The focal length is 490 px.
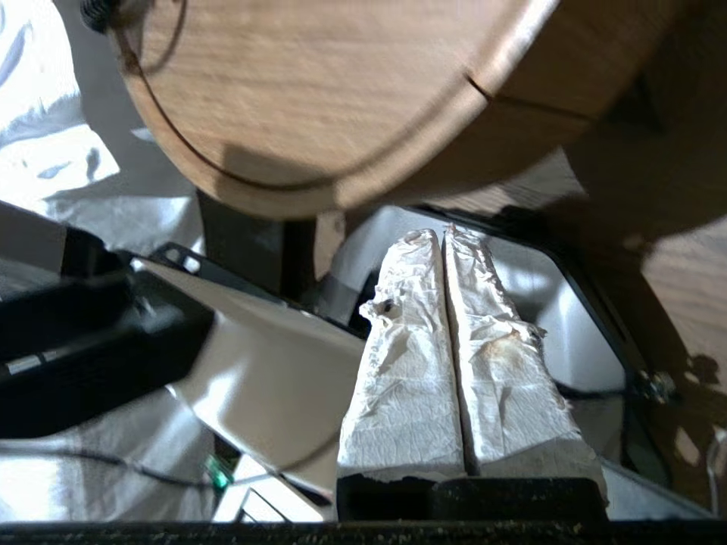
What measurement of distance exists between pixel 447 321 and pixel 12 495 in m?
1.314

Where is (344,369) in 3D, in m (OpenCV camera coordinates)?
(-0.015, 0.074, 0.374)

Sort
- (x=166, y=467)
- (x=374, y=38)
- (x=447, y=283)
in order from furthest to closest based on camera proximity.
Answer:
(x=166, y=467) → (x=374, y=38) → (x=447, y=283)

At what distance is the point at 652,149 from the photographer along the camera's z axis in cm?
67.0

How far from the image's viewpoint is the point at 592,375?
1.775 ft

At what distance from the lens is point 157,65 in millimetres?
366

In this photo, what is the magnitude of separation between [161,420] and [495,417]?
991 mm

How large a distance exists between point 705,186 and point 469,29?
2.001 feet

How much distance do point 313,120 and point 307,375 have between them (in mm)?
169

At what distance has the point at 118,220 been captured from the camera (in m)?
0.778

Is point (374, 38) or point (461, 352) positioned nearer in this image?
point (461, 352)

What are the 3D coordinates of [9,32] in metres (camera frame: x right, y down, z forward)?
(-0.416, -0.282, 0.600)

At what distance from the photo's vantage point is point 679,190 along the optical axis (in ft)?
2.160

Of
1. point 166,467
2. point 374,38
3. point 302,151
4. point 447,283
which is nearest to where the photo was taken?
point 447,283

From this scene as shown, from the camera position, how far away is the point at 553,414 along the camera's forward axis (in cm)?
7.7

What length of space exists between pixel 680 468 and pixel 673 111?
54.4 centimetres

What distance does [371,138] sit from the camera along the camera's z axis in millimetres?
240

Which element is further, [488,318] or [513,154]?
[513,154]

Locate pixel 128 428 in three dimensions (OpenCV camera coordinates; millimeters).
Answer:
(-419, 280, 896)

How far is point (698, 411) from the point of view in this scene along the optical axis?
27.30 inches

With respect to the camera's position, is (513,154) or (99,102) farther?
(99,102)

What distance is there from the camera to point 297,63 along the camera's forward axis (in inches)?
10.45

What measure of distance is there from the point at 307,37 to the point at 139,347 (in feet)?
0.611
